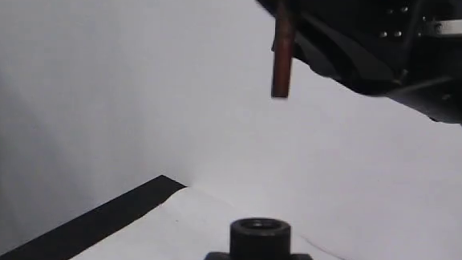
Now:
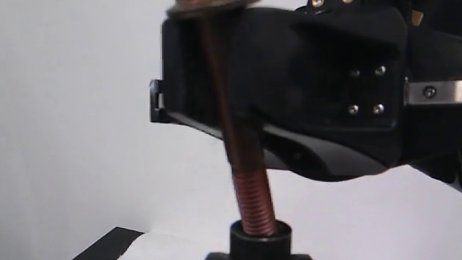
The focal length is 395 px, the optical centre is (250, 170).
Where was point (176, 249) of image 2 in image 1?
[211, 209]
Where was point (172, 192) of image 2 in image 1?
[218, 154]
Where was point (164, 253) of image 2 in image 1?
[199, 211]
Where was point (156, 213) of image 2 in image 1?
[199, 171]
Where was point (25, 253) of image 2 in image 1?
[77, 180]
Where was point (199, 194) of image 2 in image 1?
[243, 163]
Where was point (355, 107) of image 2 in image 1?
moved
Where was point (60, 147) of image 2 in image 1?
[124, 90]
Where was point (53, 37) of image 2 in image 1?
out of view
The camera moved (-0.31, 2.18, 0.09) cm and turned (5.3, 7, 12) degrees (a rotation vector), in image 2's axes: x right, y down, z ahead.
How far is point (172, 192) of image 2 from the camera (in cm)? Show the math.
In image 1: (218, 154)
Lens distortion: small
With the camera's turn undone = (218, 154) rotated by (-5.3, -7, -12) degrees = (170, 203)
Parallax in y = 203 − 192 = 11 px
Pixels from centre = 203 − 170 = 33 px
Depth = (focal length × move down − pixels from centre × move ahead) ÷ parallax = (395 × 2.18 − 33 × 0.09) ÷ 11 = (861.1 − 2.97) ÷ 11 = 858.13 ÷ 11 = 78.0 cm
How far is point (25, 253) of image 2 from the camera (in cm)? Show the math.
In image 1: (77, 180)
Lens distortion: small
With the camera's turn undone = (77, 180) rotated by (-5.3, -7, -12) degrees = (24, 262)
Parallax in y = 262 − 253 = 9 px, too small to triangulate
Depth ≈ 95.6 cm
